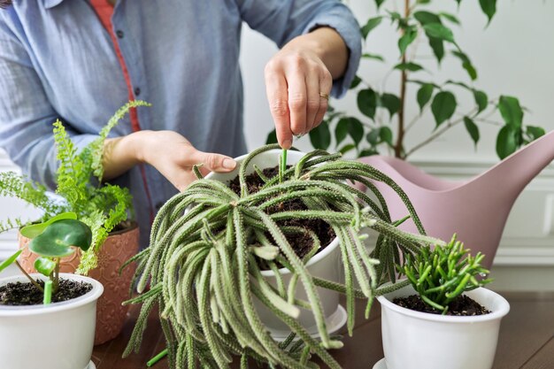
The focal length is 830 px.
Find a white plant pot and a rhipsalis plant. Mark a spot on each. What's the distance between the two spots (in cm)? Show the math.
White plant pot: pixel (314, 266), depth ≈ 88.1 cm
Rhipsalis plant: pixel (444, 273), depth ≈ 86.5 cm
Offset across the image ≈ 13.6 cm
Depth offset = 88.1 - 86.5 = 1.6 cm
Total distance = sqrt(offset across the image^2 + depth offset^2) = sqrt(13.6^2 + 1.6^2) = 13.7 cm
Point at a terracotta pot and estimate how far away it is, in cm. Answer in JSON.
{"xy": [104, 276], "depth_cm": 107.6}
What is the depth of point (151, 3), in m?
1.507
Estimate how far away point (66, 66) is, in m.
1.464
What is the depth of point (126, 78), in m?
1.510
